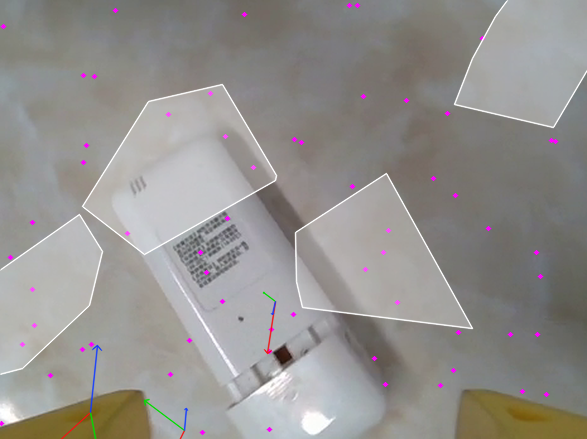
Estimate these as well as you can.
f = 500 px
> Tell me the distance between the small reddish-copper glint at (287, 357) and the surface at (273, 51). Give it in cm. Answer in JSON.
{"value_cm": 14.0}
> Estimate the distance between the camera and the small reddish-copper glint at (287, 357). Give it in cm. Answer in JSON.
{"value_cm": 19.1}
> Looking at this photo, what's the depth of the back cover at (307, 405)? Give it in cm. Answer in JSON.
{"value_cm": 18.2}
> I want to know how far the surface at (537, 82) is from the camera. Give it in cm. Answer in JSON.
{"value_cm": 22.1}
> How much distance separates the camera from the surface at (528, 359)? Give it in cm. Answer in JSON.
{"value_cm": 19.6}
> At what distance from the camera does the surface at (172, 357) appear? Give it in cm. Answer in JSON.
{"value_cm": 20.7}
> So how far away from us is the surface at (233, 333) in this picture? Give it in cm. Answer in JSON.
{"value_cm": 19.0}
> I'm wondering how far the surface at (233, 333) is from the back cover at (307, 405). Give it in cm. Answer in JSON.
{"value_cm": 3.8}
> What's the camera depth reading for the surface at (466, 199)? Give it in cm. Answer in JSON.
{"value_cm": 21.2}
